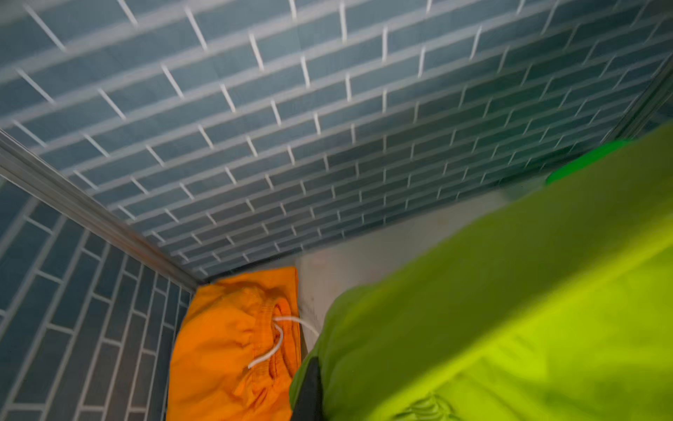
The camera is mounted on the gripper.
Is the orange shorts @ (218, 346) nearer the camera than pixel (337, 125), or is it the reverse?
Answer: Pixel (337, 125), it seems.
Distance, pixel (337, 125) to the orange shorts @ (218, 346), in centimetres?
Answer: It comes to 48.0 centimetres.
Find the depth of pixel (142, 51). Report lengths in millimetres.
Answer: Depth: 282 millimetres.
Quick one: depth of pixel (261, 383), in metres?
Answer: Around 0.442 metres.
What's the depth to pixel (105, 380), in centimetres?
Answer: Roughly 41.9 centimetres from the viewpoint.
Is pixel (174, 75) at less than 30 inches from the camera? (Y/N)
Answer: Y
